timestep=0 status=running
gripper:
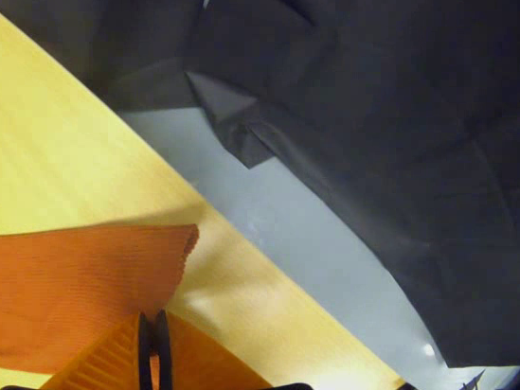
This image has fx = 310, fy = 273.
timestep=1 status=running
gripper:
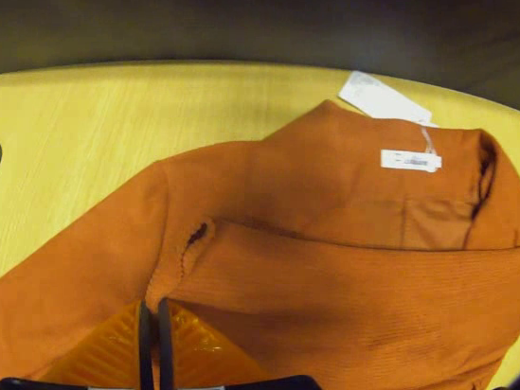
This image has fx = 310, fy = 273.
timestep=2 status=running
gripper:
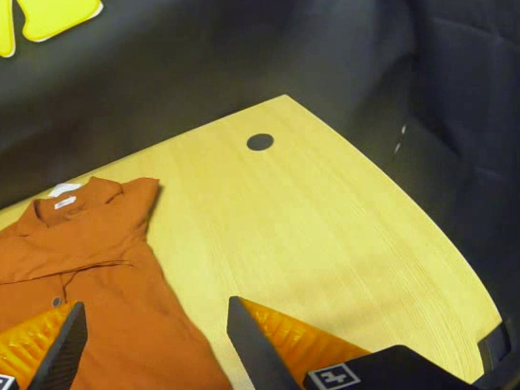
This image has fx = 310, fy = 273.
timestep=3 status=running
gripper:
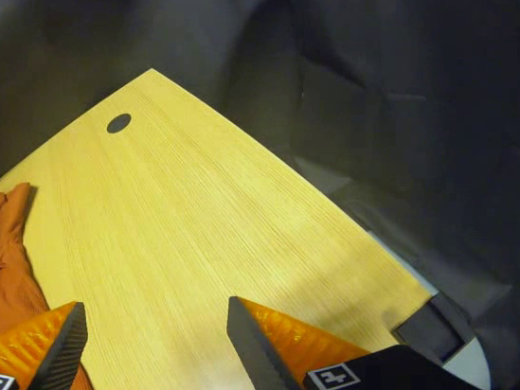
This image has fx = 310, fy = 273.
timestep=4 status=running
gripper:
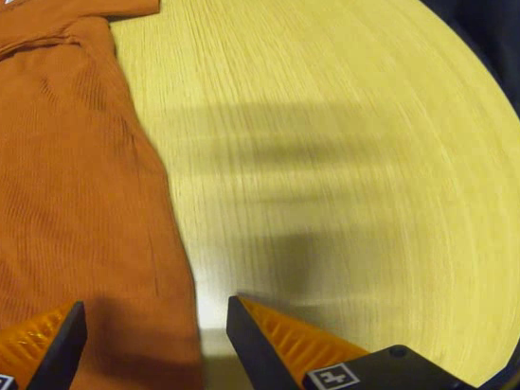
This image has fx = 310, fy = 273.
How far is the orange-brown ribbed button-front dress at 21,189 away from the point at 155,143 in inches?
Roughly 4.0 inches
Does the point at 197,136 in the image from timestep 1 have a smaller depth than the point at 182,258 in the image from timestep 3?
Yep
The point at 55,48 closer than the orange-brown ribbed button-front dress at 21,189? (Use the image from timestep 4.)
Nope
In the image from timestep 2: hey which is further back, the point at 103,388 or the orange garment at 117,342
The orange garment at 117,342
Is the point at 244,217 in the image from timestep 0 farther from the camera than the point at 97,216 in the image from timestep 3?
Yep
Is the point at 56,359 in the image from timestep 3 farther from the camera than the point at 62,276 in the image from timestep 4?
Nope
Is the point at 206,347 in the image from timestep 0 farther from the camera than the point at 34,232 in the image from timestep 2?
Nope
